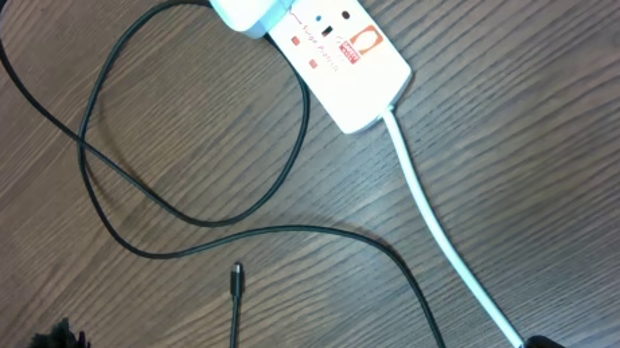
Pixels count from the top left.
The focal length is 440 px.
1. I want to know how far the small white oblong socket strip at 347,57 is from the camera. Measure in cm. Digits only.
31.7
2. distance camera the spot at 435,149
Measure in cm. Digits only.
32.7
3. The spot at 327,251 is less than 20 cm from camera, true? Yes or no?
No
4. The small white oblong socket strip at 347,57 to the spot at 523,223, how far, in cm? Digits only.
17.4
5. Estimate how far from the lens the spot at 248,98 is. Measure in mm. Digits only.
368
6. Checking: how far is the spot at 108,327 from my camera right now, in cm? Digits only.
42.3
